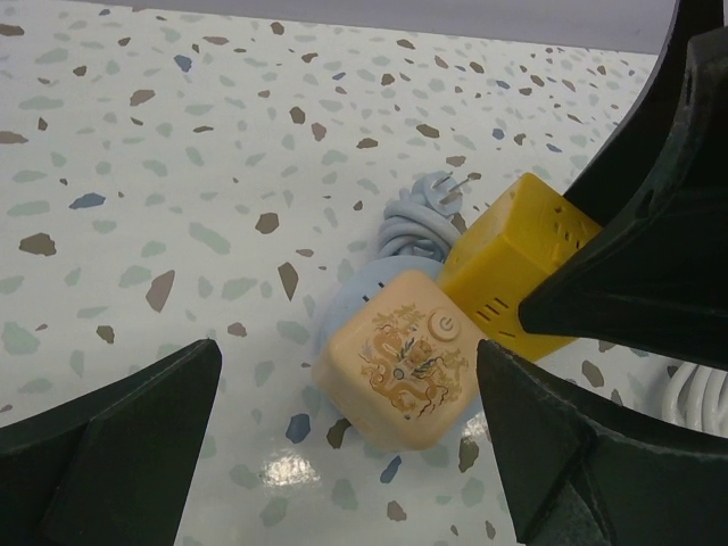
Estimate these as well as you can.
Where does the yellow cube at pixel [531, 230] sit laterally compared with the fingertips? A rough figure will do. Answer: 3 inches to the right
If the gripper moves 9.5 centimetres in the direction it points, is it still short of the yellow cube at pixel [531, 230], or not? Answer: no
